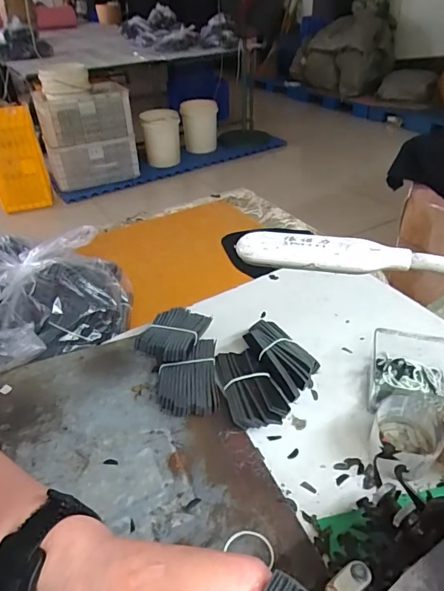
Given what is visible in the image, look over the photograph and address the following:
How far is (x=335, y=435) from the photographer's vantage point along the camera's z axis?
482mm

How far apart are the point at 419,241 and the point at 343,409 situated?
1354 millimetres

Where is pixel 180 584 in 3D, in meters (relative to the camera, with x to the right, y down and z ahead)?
(-0.017, 0.122, 0.181)

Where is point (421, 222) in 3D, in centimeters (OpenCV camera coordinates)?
(75.1, -27.3, 158.9)

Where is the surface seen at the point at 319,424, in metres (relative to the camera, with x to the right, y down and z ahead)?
(0.114, 0.149, 0.495)

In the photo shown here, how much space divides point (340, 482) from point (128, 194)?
104.23 inches

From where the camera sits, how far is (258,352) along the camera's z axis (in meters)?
0.534

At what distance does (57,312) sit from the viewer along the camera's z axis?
2.024 feet

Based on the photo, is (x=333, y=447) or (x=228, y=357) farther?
(x=228, y=357)

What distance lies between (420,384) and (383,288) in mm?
222

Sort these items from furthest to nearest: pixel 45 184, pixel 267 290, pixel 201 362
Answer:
1. pixel 45 184
2. pixel 267 290
3. pixel 201 362

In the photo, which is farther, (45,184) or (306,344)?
(45,184)

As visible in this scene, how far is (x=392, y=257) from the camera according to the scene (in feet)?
0.666

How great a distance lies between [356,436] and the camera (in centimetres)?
47.7

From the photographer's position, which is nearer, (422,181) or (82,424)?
(82,424)

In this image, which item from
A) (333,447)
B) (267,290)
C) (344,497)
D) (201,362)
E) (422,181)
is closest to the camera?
(344,497)

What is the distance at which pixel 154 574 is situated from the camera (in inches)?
7.20

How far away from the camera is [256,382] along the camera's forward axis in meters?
0.509

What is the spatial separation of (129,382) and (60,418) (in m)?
0.089

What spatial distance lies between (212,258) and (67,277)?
1.107 ft

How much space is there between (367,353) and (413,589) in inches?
13.83

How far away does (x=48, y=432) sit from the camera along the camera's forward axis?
489 millimetres

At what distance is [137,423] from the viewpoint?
496 millimetres
